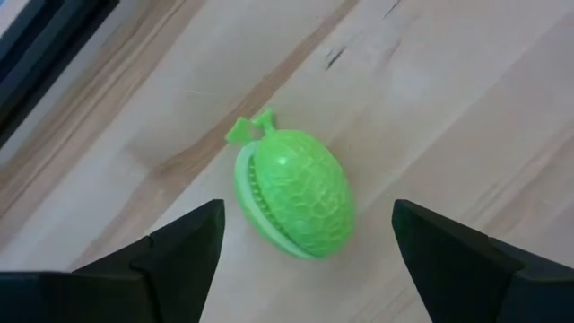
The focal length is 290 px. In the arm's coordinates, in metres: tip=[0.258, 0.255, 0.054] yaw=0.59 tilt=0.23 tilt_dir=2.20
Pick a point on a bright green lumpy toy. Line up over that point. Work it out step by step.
Bright green lumpy toy: pixel (291, 183)
Where the gripper would land: (311, 199)
Gap right in the picture ≈ -0.009 m
Gap up in the picture ≈ 0.007 m
Picture right, in the arm's axes = (cos(yaw), sin(yaw)) = (cos(0.59), sin(0.59)) = (0.831, 0.556)
Picture up, in the arm's axes = (-sin(yaw), cos(yaw)) = (-0.556, 0.831)
Move = gap right * picture right + gap up * picture up = -0.009 * (0.831, 0.556) + 0.007 * (-0.556, 0.831) = (-0.011, 0.001) m
Target = tip + move = (0.258, 0.255) + (-0.011, 0.001) = (0.247, 0.256) m
Distance to move = sqrt((-0.011)^2 + 0.001^2) = 0.011 m
Lined up before moving (within 0.02 m)? 0.011 < 0.02, so yes
